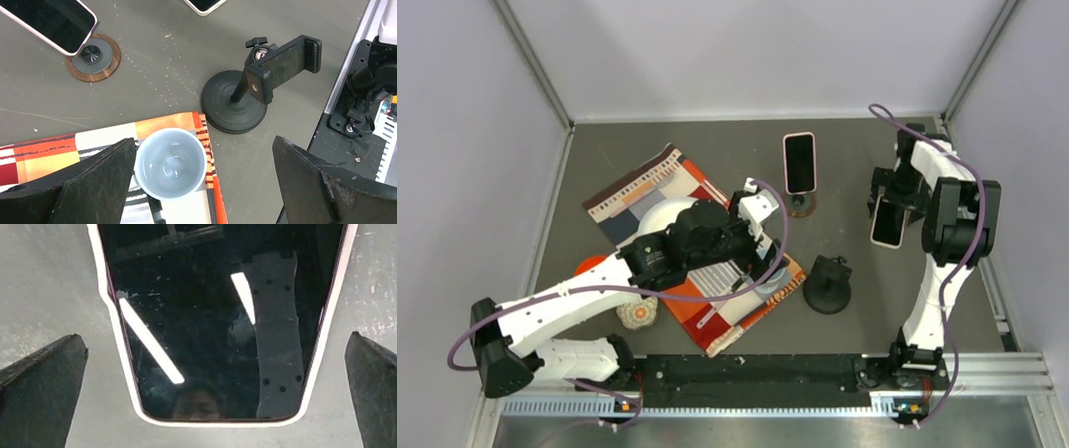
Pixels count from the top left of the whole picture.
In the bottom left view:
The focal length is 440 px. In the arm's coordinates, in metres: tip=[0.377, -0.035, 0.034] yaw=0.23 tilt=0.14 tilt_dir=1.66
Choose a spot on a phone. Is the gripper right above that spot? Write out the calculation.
Phone: at (221, 251)
Where the gripper would land: (215, 328)
Offset right in the picture ≈ 0.002 m
Offset up in the picture ≈ 0.034 m
Picture right, in the arm's axes = (cos(yaw), sin(yaw)) = (cos(0.23), sin(0.23)) = (0.974, 0.228)
Picture up, in the arm's axes = (-sin(yaw), cos(yaw)) = (-0.228, 0.974)
Move = offset right × picture right + offset up × picture up = 0.002 × (0.974, 0.228) + 0.034 × (-0.228, 0.974) = (-0.006, 0.034) m
New position = tip + move = (0.377, -0.035) + (-0.006, 0.034) = (0.371, -0.001) m
Distance to move = √((-0.006)² + 0.034²) = 0.035 m
Lined up (within 0.02 m)? 0.035 ≥ 0.02, so no
